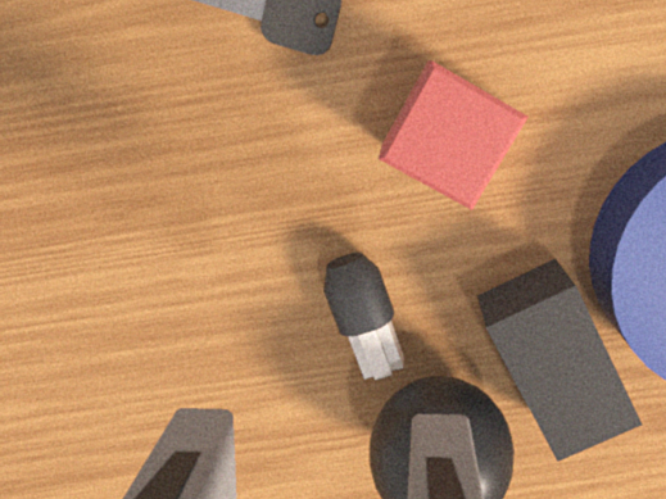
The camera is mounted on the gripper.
How much more forward travel do the fingers need to be level with the block at column 557, row 359?
A: 25 millimetres
B: 35 millimetres
C: 50 millimetres
Answer: C
Shift the hand to face the block at column 451, row 135: how much over and up or down?
A: right 25 millimetres; up 49 millimetres
B: left 25 millimetres; down 49 millimetres
C: right 25 millimetres; down 49 millimetres
D: left 25 millimetres; up 49 millimetres
Answer: A
Distance of the ball from the gripper fingertips?
A: 55 millimetres
B: 5 millimetres
C: 12 millimetres
D: 25 millimetres
Answer: A
how far is the plug away from the gripper tips
A: 112 millimetres
B: 218 millimetres
C: 57 millimetres
Answer: C
Check the distance from my fingertips to the key.
A: 201 millimetres
B: 106 millimetres
Answer: B
Compute the distance along the gripper's forward axis from the finger tips to the block at column 451, row 135.
A: 21 millimetres
B: 67 millimetres
C: 31 millimetres
D: 46 millimetres
Answer: D
Fingers closer to the spot at pixel column 379, row 259 or the spot at pixel column 84, row 146?
A: the spot at pixel column 84, row 146
B: the spot at pixel column 379, row 259
Answer: B
What left-right shift would put the TCP in line with the block at column 557, row 359?
A: right 55 millimetres
B: left 55 millimetres
Answer: A
